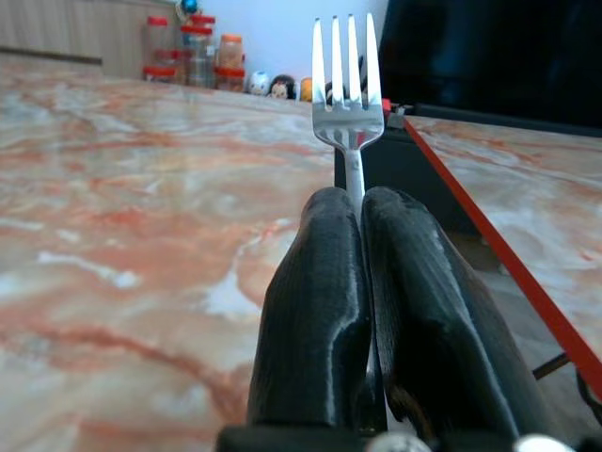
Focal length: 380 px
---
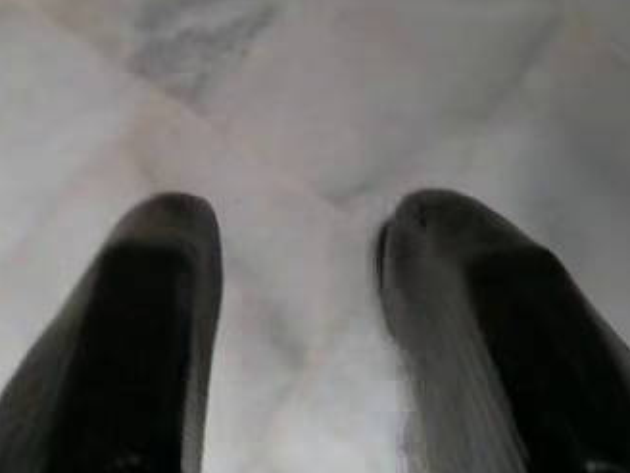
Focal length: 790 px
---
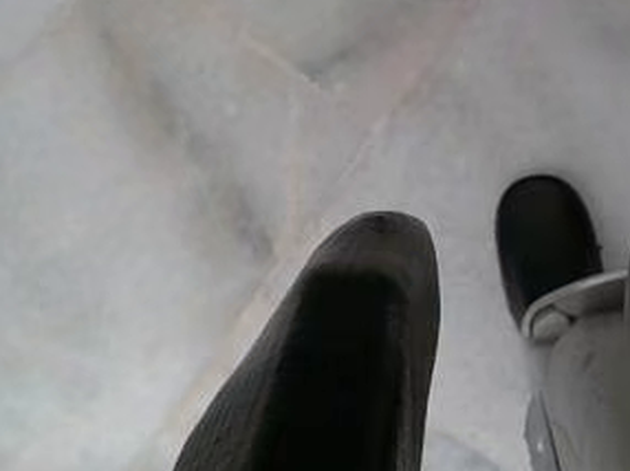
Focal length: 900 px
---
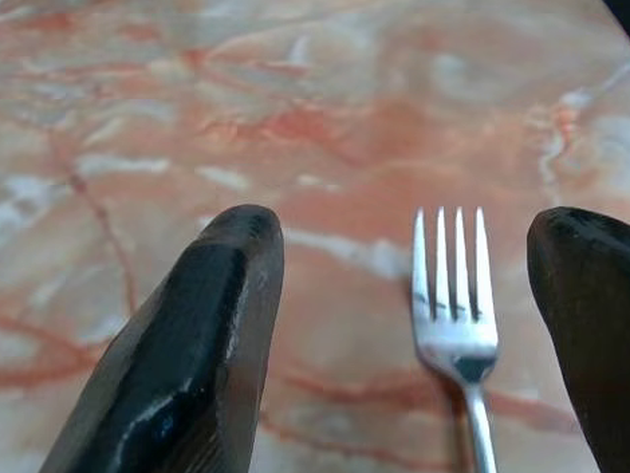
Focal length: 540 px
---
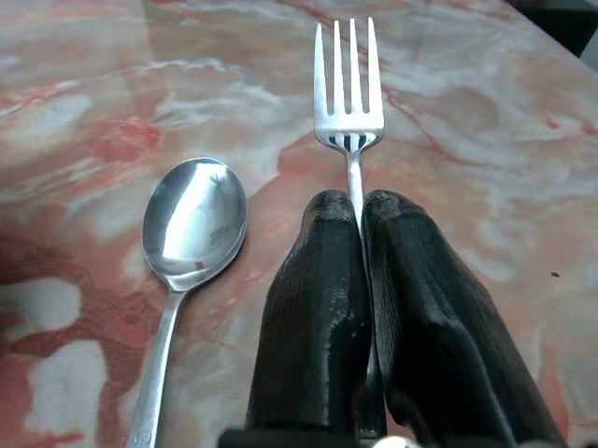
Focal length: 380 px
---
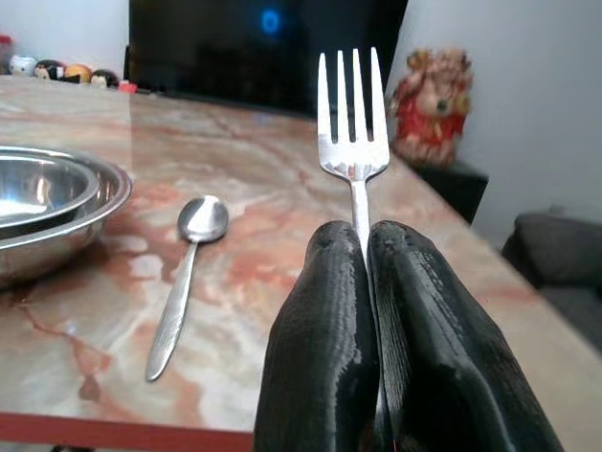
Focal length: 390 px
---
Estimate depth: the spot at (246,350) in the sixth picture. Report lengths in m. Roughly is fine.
~0.21m
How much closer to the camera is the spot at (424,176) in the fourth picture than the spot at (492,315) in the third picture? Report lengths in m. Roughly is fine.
0.46m
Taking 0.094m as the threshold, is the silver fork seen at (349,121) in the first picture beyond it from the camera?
Yes
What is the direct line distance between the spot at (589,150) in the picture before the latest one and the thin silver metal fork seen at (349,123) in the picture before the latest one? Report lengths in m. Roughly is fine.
~0.19m
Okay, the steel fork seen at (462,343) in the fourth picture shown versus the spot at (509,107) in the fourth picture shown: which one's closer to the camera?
The steel fork seen at (462,343) in the fourth picture shown
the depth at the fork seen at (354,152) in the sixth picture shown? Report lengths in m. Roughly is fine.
~0.13m
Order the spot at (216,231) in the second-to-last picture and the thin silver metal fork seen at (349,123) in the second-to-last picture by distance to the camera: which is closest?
The thin silver metal fork seen at (349,123) in the second-to-last picture
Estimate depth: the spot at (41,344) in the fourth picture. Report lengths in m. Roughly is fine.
~0.15m
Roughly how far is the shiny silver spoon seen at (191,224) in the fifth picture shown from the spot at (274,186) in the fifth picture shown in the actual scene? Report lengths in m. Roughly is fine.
~0.05m
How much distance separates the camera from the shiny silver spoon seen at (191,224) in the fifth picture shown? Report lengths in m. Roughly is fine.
~0.14m
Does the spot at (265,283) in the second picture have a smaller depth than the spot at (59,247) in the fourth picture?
No
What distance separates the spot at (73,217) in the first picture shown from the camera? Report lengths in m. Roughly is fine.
~0.29m
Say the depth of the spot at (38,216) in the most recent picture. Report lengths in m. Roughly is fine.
~0.22m
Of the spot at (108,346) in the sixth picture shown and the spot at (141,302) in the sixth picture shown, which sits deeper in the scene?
The spot at (141,302) in the sixth picture shown
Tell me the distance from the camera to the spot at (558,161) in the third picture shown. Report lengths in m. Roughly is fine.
~0.64m
